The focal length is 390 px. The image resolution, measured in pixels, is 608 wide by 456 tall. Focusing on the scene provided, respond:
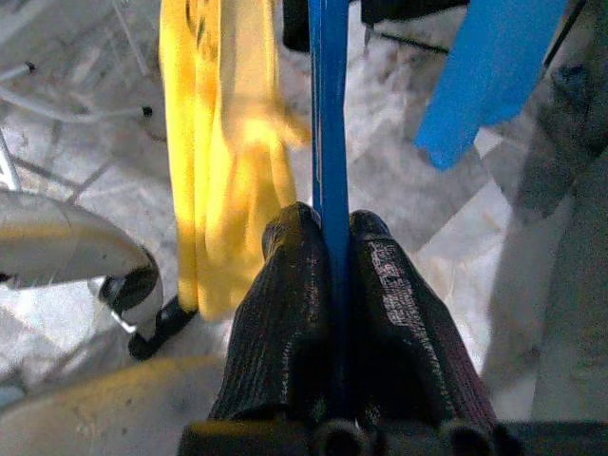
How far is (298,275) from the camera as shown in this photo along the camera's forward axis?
6.4 centimetres

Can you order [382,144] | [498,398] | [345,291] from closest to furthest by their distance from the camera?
1. [345,291]
2. [498,398]
3. [382,144]

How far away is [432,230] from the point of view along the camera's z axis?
94.2cm

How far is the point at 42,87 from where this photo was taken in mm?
1165

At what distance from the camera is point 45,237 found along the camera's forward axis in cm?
36.5

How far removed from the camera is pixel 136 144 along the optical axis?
1.054 m

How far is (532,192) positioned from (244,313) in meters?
1.093

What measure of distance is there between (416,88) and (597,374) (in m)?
0.872

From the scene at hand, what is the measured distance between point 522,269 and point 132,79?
1209mm

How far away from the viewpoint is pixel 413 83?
3.771ft

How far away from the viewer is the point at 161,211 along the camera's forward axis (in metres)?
0.964

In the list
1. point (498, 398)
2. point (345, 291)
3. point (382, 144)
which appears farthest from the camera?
point (382, 144)

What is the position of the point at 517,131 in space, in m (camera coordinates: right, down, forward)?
(0.603, -0.252, 1.070)

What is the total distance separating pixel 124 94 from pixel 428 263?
3.255 feet

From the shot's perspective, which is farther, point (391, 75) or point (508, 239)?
point (391, 75)

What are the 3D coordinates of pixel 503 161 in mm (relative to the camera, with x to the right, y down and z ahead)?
(538, -162, 1024)

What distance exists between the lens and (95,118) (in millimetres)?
1004

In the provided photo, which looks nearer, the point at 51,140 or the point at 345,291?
the point at 345,291

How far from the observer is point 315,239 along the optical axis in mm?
74

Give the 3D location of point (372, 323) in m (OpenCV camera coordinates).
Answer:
(0.011, 0.017, 0.061)

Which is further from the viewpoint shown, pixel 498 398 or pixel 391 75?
pixel 391 75

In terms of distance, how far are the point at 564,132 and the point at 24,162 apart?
150.5 centimetres
